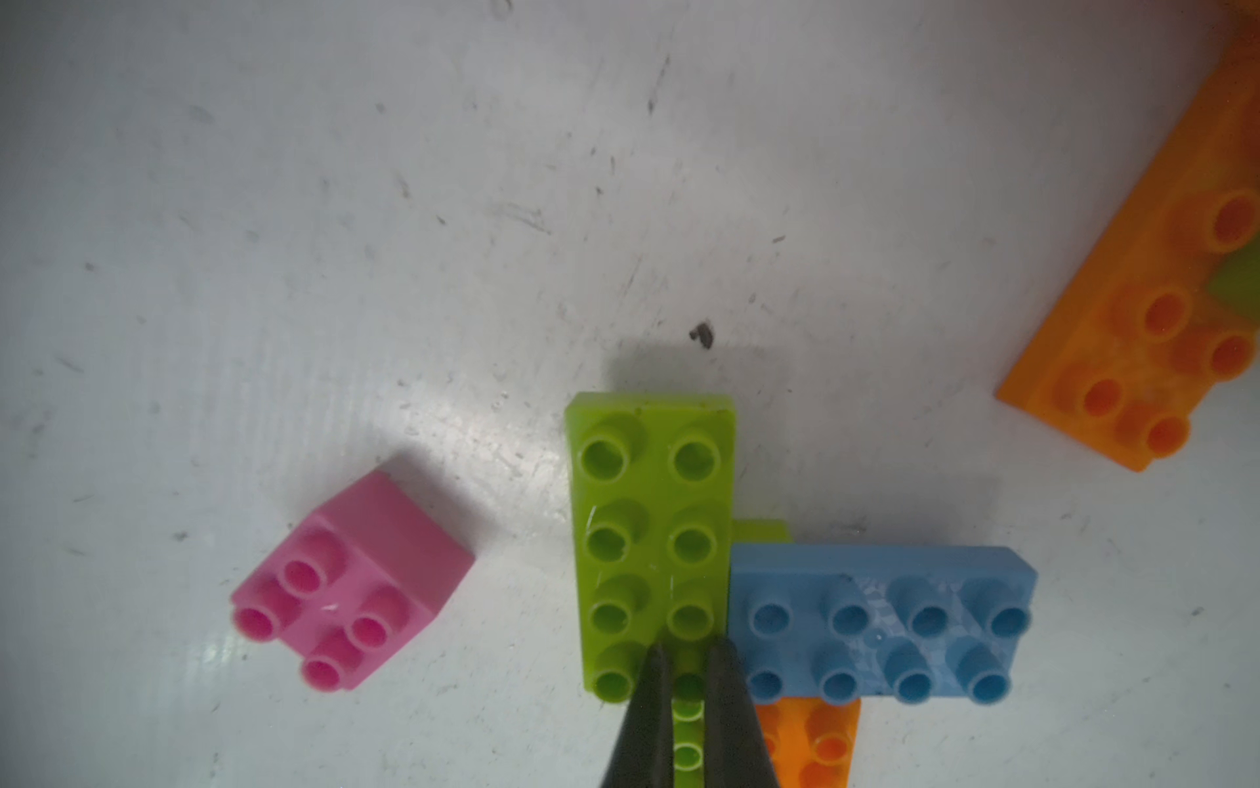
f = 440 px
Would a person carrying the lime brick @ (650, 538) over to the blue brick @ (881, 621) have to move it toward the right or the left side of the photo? right
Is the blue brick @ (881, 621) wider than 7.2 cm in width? no
